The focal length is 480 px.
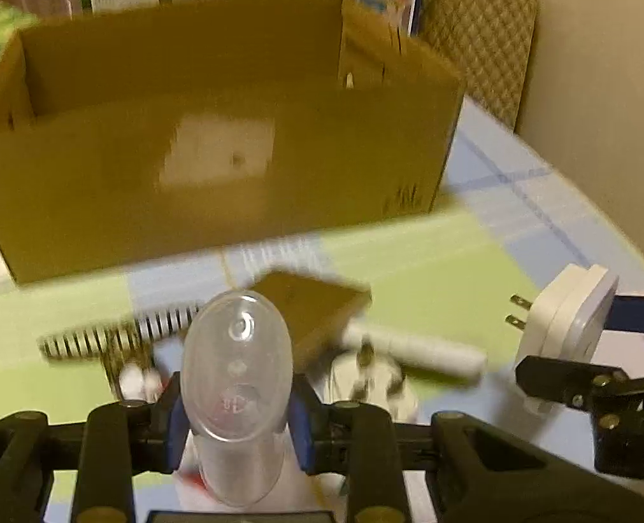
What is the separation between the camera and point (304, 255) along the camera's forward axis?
34.9 centimetres

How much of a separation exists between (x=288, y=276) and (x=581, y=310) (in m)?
0.184

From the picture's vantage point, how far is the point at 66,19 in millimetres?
343

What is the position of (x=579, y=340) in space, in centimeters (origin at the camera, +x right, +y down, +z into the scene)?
(11.0, 3.2, 17.8)

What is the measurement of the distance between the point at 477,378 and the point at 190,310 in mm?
190

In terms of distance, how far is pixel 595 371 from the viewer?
16.2 centimetres

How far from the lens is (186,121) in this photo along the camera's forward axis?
25.2 centimetres

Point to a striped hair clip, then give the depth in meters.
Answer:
[120,337], 0.253 meters

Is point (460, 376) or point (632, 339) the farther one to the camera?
point (632, 339)

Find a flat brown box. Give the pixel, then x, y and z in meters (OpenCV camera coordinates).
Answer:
(318, 306), at (-0.002, 0.025, 0.268)

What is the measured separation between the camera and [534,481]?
0.068 m

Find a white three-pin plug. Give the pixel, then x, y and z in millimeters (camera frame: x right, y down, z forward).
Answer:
[372,382], at (29, 66, 255)

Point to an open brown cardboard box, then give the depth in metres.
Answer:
[216, 143], 0.271 metres

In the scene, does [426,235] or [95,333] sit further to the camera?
[426,235]

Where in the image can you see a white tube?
(420, 350)

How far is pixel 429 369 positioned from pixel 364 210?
135 mm

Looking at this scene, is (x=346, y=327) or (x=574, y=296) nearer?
(x=574, y=296)

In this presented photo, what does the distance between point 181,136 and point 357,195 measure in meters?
0.142

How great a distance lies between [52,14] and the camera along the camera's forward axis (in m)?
1.126

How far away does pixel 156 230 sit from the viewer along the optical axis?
304 mm

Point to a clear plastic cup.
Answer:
(239, 371)

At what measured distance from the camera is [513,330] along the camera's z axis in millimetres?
322

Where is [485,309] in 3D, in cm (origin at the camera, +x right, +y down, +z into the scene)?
(12.1, 3.4, 33.3)
